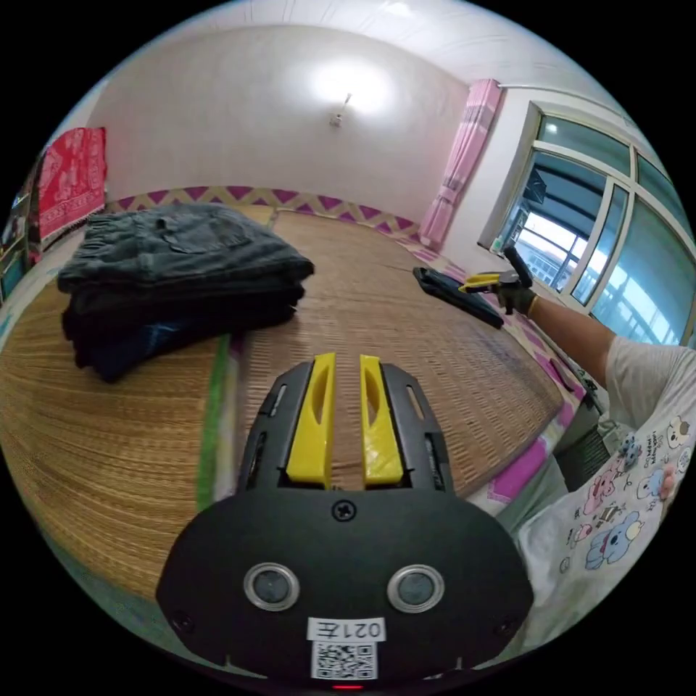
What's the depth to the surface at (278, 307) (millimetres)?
Roughly 339 millimetres from the viewpoint.
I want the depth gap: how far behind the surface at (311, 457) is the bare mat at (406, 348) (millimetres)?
My estimate is 351 millimetres.
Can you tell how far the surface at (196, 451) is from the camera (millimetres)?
159 millimetres or so.
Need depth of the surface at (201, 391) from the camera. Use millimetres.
210 millimetres or so.
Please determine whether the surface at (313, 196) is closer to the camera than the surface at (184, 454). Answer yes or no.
No
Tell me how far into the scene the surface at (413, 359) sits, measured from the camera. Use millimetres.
It's about 397 millimetres away.
